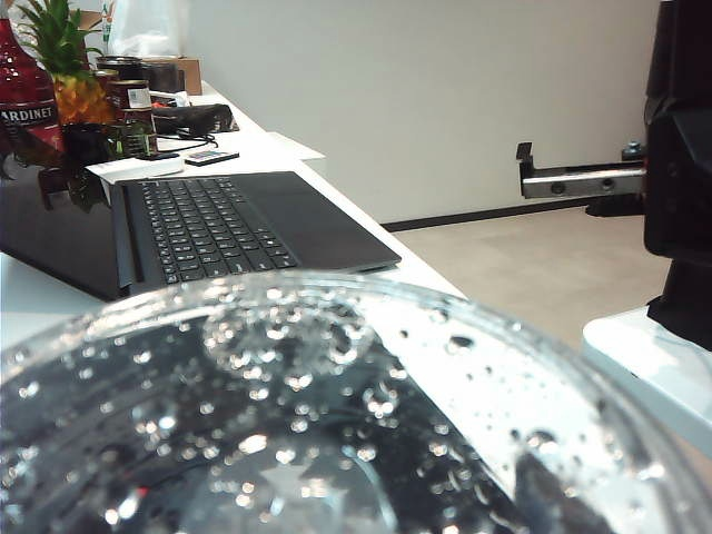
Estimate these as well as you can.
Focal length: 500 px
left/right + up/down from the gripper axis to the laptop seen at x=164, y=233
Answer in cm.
left: 18.0 centimetres and down: 11.8 centimetres

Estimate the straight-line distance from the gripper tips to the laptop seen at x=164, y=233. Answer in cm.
41.7 centimetres

